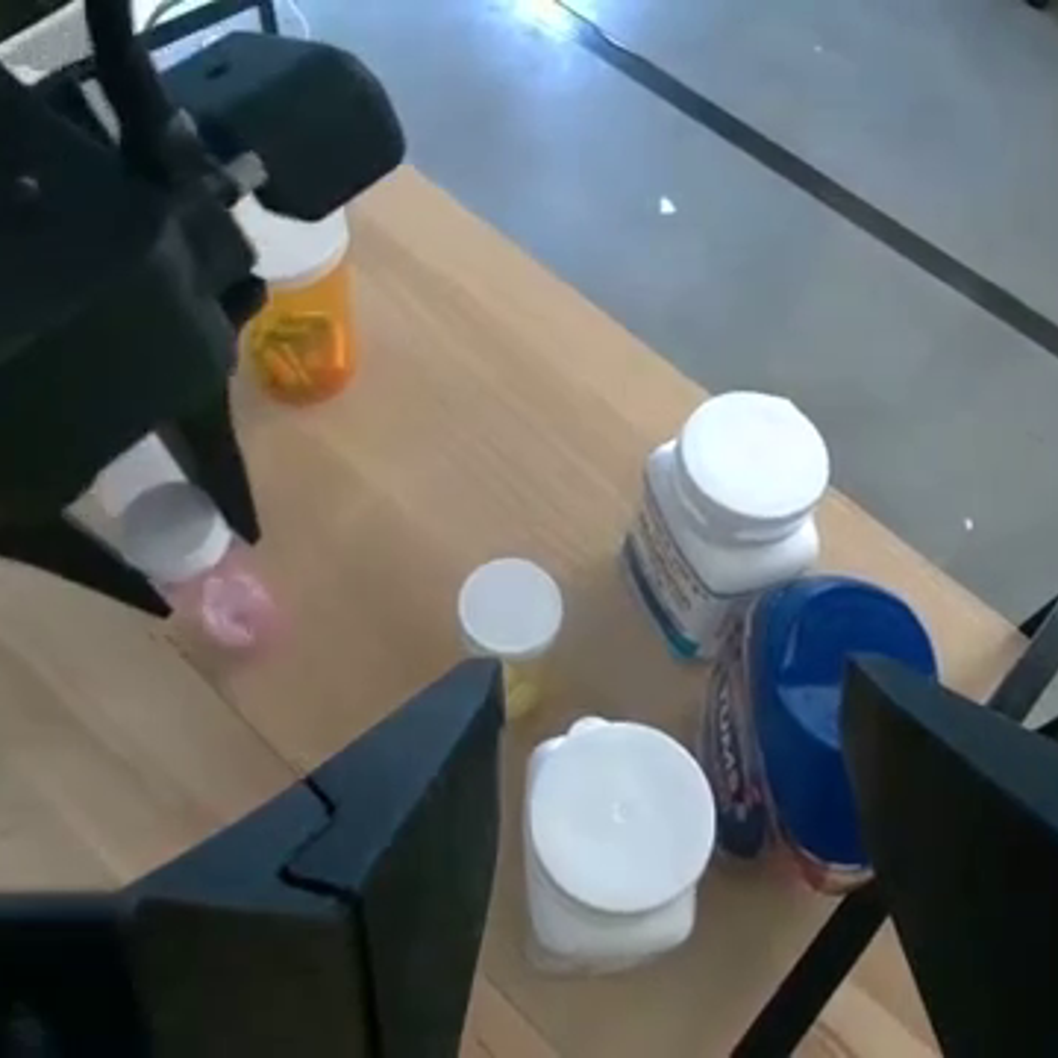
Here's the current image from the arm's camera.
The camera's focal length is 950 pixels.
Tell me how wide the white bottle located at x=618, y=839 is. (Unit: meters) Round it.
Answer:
approx. 0.04 m
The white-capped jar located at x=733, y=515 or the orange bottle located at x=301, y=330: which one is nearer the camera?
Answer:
the white-capped jar
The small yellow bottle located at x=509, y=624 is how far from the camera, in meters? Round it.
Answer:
approx. 0.24 m
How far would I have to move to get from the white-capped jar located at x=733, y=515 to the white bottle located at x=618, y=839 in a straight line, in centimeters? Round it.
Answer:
approx. 8 cm
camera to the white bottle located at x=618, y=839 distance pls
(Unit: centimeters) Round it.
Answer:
approx. 19 cm
